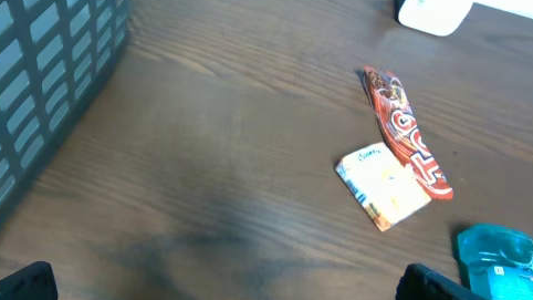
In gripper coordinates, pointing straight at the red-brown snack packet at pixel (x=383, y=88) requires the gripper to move down.
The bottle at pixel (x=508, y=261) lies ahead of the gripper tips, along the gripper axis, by 167 millimeters.
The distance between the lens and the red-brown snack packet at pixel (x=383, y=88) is 411 millimeters.
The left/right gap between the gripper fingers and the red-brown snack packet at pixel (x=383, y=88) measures 182 millimeters right.
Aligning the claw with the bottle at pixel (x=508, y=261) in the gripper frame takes 246 millimeters right and 145 millimeters down.
